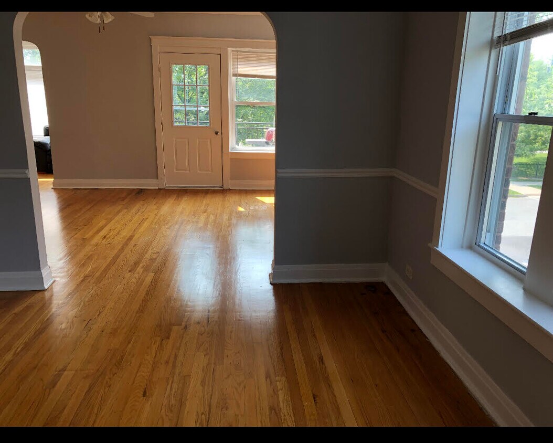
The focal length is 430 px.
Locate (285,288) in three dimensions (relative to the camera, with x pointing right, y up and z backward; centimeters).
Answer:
(7, -53, -336)

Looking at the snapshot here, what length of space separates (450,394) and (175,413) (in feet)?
4.46

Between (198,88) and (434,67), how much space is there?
467 cm

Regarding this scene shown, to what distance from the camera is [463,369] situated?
228cm

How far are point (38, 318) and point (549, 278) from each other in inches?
116

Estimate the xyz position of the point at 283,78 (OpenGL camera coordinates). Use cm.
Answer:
(5, 102, -305)

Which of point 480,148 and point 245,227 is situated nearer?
point 480,148

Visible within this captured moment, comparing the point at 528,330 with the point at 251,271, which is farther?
the point at 251,271

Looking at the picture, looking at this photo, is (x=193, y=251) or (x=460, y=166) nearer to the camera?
(x=460, y=166)

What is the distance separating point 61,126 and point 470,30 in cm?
613

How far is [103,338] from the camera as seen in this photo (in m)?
2.62

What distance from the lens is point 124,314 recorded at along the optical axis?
2.92m

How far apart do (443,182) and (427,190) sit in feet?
0.84

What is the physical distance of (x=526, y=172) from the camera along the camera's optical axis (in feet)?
6.82

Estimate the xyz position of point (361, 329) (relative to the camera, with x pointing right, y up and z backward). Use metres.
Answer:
(0.55, -0.70, -2.78)

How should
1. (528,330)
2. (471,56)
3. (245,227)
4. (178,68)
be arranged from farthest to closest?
(178,68) > (245,227) > (471,56) > (528,330)

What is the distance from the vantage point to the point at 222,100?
662cm

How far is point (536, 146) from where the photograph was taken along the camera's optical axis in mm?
2012

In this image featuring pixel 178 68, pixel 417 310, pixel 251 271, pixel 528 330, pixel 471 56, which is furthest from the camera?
pixel 178 68

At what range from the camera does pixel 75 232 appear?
15.4 ft

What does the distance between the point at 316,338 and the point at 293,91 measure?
5.64 ft

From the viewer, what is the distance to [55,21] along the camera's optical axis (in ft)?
20.1

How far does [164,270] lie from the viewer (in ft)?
12.1
